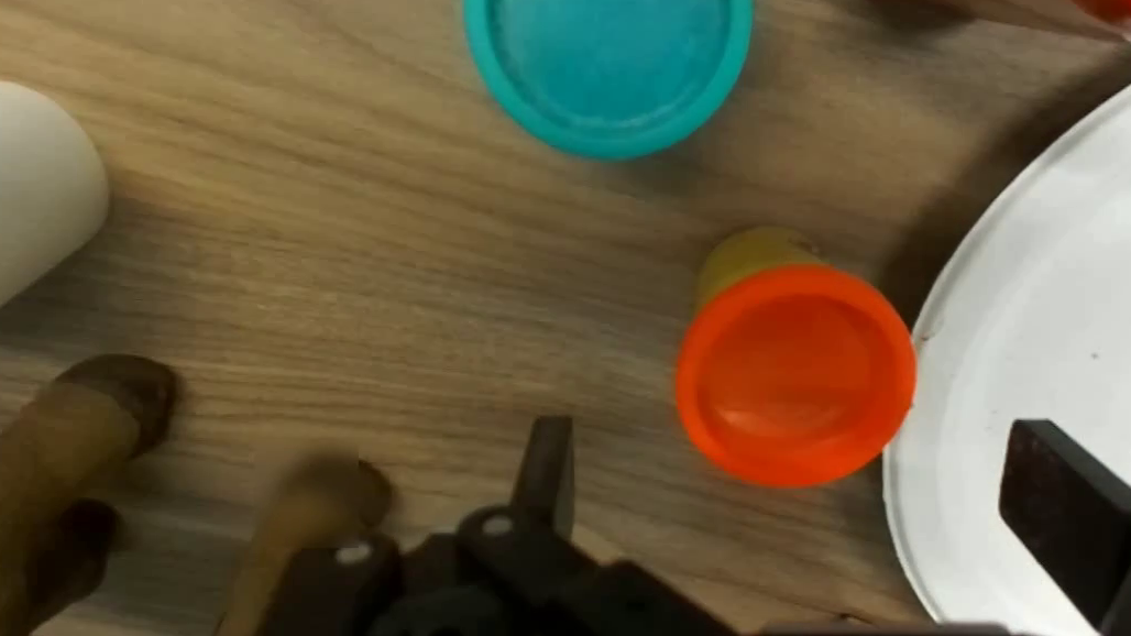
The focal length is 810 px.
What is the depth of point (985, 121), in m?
0.20
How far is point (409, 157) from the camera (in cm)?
20.6
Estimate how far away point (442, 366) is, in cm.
23.2
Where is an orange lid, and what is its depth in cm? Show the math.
Pixel: (795, 373)
Opposite edges: (721, 468), (848, 273)
Size in the image = √((848 - 721)² + (468 - 273)²) = 233 px
Real size ≈ 4.8 cm
Distance from the camera = focal length · real size / size in the image = 810 · 4.8 / 233 = 16.7 cm
